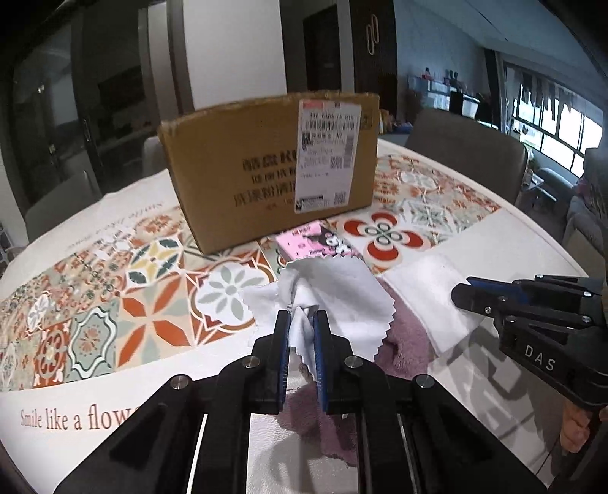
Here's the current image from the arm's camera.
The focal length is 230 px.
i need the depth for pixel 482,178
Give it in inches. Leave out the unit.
15.4
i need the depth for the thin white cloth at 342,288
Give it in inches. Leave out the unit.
4.7
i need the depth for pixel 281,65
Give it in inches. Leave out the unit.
42.2
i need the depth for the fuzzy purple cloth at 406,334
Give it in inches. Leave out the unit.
5.0
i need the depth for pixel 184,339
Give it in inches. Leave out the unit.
6.8
